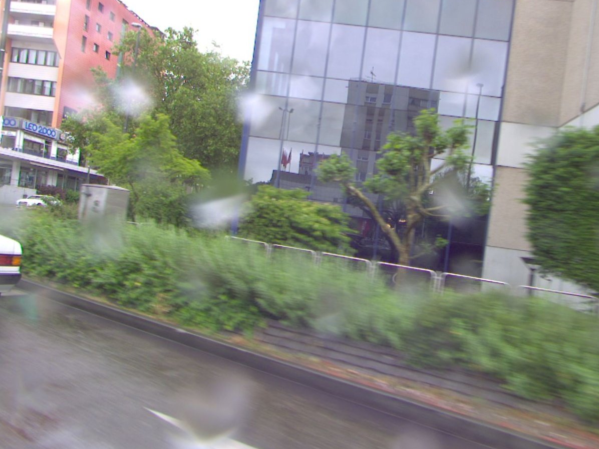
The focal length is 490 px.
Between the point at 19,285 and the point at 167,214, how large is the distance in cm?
1064

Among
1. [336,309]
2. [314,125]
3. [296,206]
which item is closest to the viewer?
[336,309]

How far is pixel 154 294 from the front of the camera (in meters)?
7.17

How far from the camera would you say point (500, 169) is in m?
18.4

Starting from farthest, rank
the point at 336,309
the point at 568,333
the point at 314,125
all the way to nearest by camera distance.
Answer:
the point at 314,125, the point at 336,309, the point at 568,333

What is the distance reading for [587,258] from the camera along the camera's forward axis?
26.6 feet

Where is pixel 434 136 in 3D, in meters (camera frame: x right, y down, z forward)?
(3.84, -2.39, 13.74)

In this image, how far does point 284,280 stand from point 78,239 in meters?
4.75

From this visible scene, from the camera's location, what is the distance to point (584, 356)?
444 centimetres

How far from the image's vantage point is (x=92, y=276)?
303 inches

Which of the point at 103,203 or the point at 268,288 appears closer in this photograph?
the point at 268,288

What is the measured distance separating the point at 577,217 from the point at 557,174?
0.83m

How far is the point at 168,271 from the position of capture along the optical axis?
7.46 m

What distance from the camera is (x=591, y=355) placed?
14.1ft

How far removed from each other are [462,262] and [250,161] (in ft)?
30.0

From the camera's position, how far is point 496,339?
15.9 feet

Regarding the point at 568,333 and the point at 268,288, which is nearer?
the point at 568,333

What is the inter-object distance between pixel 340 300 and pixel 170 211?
1186cm

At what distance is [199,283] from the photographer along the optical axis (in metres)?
6.95

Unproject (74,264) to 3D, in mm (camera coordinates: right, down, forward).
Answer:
(-3579, 615, 8307)

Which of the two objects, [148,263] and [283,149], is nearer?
[148,263]

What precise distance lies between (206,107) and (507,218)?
22.2 meters

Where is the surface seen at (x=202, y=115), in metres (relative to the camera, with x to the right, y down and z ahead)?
(-6.67, -7.25, 35.31)
